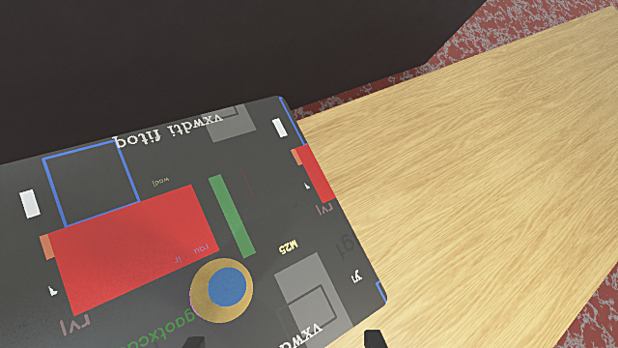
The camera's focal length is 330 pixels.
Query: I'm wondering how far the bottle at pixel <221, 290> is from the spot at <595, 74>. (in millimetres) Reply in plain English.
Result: Going straight from the spot at <595, 74> to the bottle at pixel <221, 290> covers 1126 mm.
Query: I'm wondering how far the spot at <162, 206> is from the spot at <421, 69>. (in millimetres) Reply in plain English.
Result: Going straight from the spot at <421, 69> to the spot at <162, 206> covers 1713 mm.
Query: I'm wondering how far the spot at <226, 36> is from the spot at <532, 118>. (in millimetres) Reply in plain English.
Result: Going straight from the spot at <532, 118> to the spot at <226, 36> covers 726 mm.
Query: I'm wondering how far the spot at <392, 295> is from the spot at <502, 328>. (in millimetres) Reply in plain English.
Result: Going straight from the spot at <502, 328> to the spot at <392, 295> covers 195 mm.
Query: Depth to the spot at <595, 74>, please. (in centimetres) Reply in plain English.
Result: The distance from the camera to the spot at <595, 74> is 89.5 cm.
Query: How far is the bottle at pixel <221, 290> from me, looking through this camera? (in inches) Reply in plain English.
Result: From the viewpoint of this photo, the bottle at pixel <221, 290> is 10.2 in away.
